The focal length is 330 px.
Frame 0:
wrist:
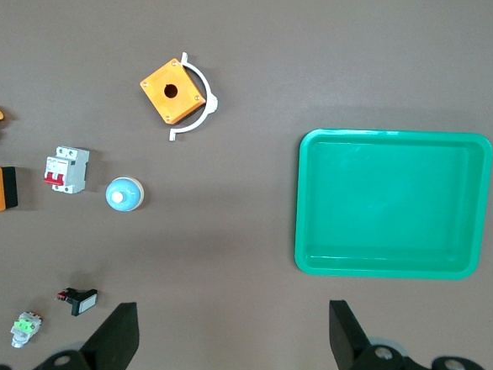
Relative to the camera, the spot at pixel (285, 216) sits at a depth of 606 millimeters.
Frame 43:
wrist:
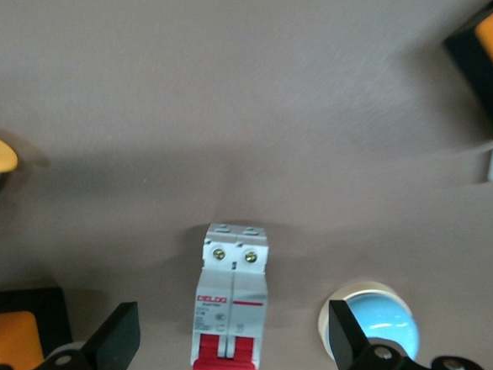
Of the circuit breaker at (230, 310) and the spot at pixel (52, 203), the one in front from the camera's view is the circuit breaker at (230, 310).
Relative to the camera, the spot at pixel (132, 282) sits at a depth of 228 millimeters.
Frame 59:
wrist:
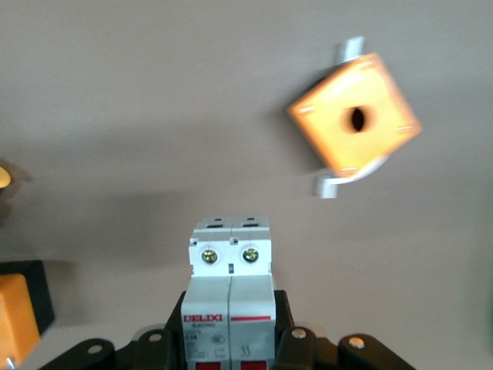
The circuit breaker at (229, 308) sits 125 millimeters from the camera.
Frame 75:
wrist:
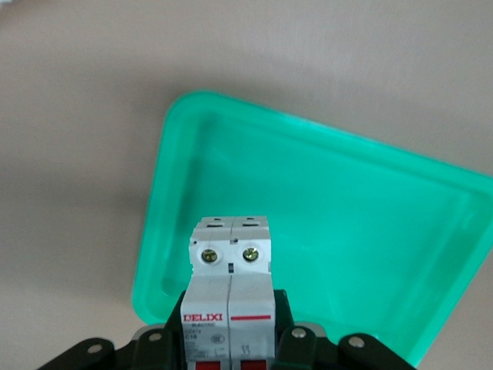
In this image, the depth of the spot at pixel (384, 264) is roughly 356 millimeters.
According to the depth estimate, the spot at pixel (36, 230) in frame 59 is 340 millimeters from the camera.
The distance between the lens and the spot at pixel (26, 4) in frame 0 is 576 millimeters.
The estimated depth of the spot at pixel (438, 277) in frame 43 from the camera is 229 millimeters.
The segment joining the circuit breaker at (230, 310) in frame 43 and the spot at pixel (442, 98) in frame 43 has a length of 185 millimeters.
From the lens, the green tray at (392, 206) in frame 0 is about 592 millimeters away.
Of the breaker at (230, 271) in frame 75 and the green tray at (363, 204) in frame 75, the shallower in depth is the breaker.
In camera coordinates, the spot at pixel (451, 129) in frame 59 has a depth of 334 millimeters.
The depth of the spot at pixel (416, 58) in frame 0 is 555 millimeters.
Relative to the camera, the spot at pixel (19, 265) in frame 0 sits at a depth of 646 millimeters.
